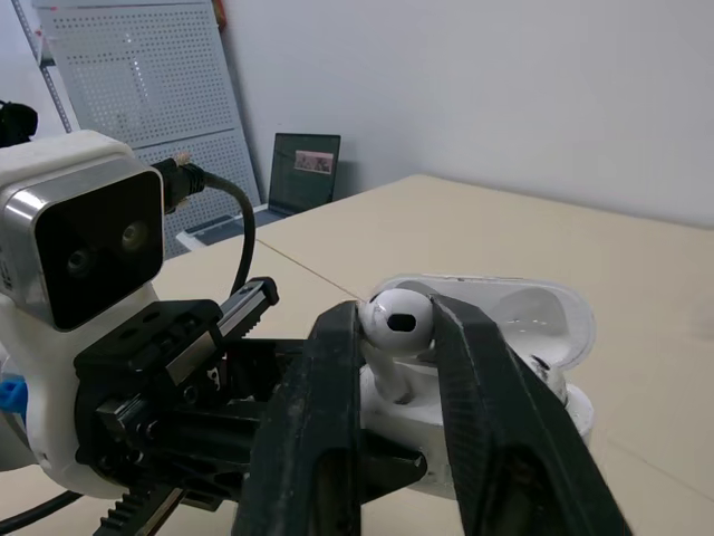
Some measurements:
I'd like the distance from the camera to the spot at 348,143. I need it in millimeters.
955 mm
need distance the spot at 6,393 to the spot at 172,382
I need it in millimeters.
56 mm
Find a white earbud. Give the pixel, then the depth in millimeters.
398,322, 92 mm
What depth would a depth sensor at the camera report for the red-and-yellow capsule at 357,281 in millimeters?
The camera can't see the red-and-yellow capsule from here.
